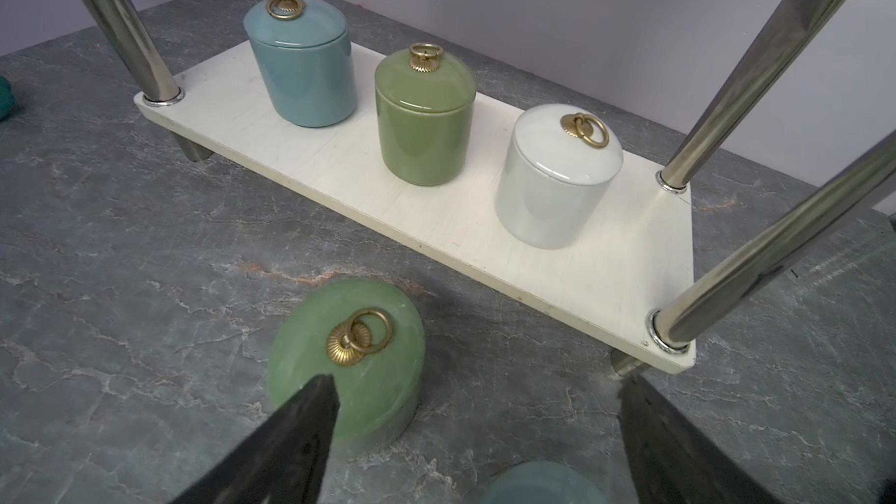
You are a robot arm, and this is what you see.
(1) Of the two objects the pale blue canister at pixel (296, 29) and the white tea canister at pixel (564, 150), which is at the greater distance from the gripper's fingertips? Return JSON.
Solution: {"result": "pale blue canister"}
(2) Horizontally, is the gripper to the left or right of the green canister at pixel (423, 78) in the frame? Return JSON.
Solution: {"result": "right"}
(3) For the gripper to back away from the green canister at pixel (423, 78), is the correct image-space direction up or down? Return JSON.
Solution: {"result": "down"}
